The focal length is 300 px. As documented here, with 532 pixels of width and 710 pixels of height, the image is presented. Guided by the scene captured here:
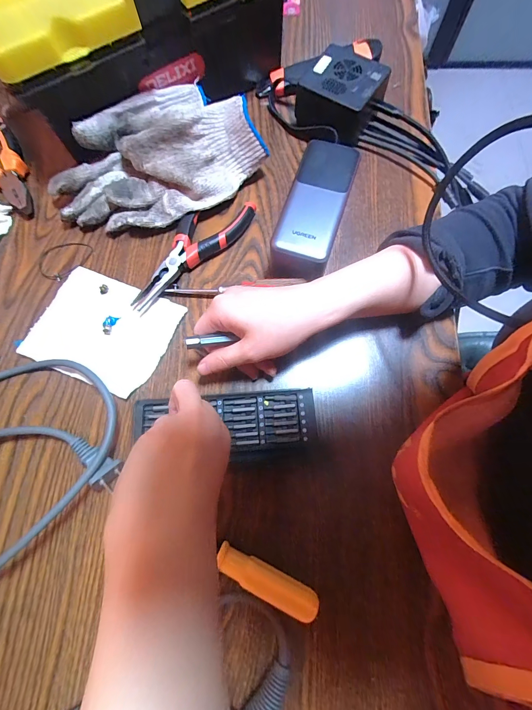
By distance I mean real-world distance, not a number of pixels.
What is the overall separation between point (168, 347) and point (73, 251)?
0.508 ft

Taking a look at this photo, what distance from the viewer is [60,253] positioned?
0.32 metres

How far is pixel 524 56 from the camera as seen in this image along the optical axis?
4.216 ft

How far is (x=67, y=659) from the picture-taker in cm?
22.1

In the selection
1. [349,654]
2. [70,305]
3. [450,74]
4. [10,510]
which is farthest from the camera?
[450,74]

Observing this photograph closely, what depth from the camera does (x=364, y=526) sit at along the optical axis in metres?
0.25

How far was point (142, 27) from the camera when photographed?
27.5 cm

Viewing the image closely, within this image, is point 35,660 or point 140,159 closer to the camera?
point 35,660

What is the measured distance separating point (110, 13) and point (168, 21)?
2.21 inches

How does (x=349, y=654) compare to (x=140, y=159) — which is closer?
(x=349, y=654)

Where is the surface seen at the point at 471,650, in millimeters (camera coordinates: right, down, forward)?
(110, 159, 163)

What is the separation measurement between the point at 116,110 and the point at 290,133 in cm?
19.0

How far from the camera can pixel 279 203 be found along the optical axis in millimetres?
338

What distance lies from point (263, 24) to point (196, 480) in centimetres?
46.3

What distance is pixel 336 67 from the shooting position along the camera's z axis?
32.6 cm

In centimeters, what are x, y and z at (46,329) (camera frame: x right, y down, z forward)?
(-21.0, -2.5, 29.1)

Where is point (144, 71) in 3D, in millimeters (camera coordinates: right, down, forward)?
(-121, -283, 303)

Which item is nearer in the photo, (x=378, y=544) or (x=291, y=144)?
(x=378, y=544)

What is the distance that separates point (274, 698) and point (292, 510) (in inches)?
4.40

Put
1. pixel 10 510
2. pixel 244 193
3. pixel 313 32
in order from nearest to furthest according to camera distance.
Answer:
pixel 10 510, pixel 244 193, pixel 313 32

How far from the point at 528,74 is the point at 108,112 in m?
1.92

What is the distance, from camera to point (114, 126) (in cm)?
31.2

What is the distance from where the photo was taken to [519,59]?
1291mm
